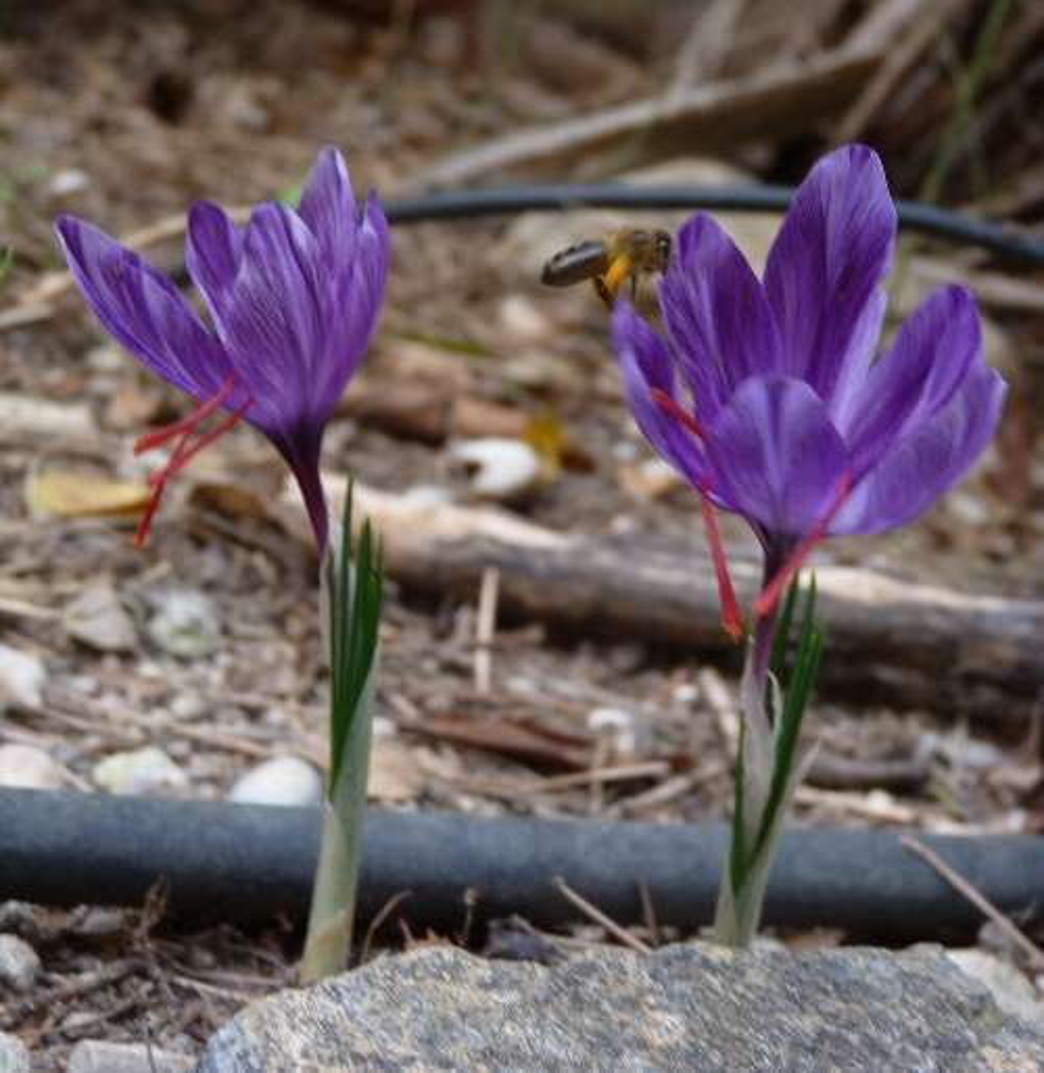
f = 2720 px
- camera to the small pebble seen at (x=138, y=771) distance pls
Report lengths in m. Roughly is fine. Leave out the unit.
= 0.41
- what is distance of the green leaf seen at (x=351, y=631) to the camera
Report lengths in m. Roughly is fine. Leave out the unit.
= 0.33
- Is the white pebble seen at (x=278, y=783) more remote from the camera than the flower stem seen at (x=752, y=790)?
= Yes.
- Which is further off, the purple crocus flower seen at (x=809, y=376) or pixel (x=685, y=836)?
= pixel (x=685, y=836)
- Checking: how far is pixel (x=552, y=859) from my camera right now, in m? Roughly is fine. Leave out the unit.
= 0.38
